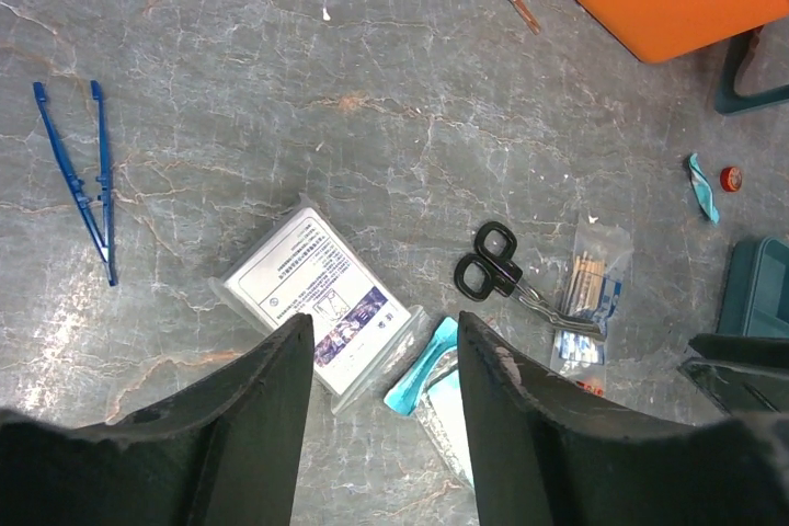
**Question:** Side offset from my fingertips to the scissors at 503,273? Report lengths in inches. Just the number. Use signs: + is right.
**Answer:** +3.5

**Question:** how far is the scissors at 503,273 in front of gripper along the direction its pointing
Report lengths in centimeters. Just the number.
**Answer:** 14.0

